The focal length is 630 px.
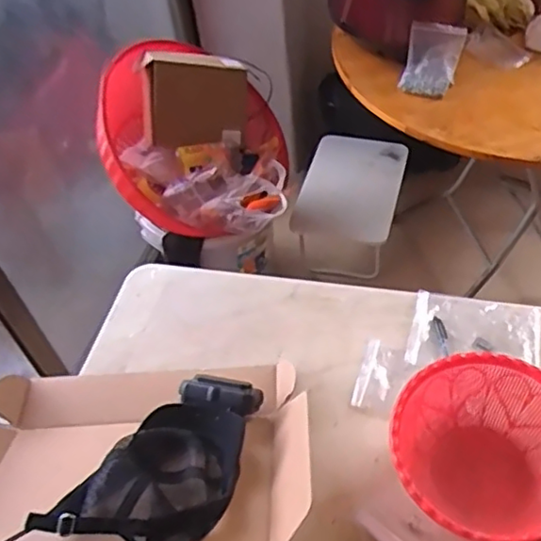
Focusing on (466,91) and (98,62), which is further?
(98,62)

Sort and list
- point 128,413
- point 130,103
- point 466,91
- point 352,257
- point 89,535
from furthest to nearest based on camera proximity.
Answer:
1. point 352,257
2. point 130,103
3. point 466,91
4. point 128,413
5. point 89,535

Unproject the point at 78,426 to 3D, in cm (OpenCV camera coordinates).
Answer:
(-25.5, 21.4, 88.4)

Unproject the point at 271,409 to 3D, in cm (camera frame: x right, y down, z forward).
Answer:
(0.4, 19.5, 87.1)

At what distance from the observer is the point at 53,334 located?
1.568 m

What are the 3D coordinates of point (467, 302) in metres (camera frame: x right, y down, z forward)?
(0.325, 0.052, 0.992)

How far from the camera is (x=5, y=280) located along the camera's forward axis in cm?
149.2

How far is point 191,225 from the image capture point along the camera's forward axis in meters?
1.583

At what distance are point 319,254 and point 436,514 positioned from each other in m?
1.303

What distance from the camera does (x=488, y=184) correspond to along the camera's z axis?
77.23 inches

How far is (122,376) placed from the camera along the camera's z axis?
92.2 cm

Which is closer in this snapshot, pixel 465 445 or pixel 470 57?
pixel 465 445

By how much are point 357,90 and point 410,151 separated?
63.9cm

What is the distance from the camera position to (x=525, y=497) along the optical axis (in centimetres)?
75.5

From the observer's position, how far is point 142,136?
168.7cm

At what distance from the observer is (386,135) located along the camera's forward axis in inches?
82.17

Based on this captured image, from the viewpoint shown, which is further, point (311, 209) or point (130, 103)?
point (311, 209)

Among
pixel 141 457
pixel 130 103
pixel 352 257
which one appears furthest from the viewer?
pixel 352 257

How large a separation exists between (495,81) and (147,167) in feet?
2.769

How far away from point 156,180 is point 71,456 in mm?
916

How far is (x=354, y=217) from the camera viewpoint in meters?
1.950

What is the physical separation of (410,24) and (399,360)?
2.524 ft

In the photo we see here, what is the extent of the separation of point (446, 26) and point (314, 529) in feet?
3.418
